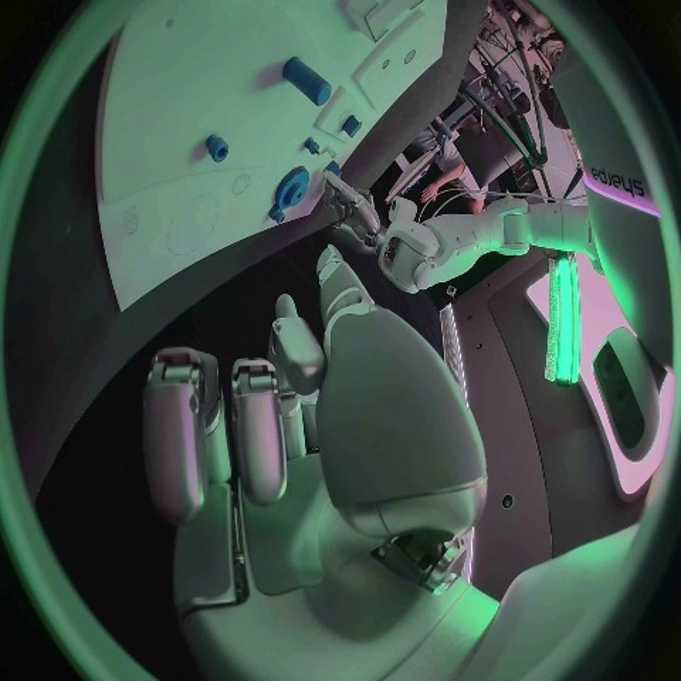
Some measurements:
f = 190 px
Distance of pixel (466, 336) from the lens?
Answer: Close to 193.0 centimeters.
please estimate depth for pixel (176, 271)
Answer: That's 17.3 centimeters.
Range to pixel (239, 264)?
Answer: Pixel (239, 264) sits about 32.7 centimeters away.
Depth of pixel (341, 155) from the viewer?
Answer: Estimated at 28.5 centimeters.
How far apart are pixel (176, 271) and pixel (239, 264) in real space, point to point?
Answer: Looks like 16.2 centimeters.
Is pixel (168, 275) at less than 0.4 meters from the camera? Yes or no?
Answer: Yes
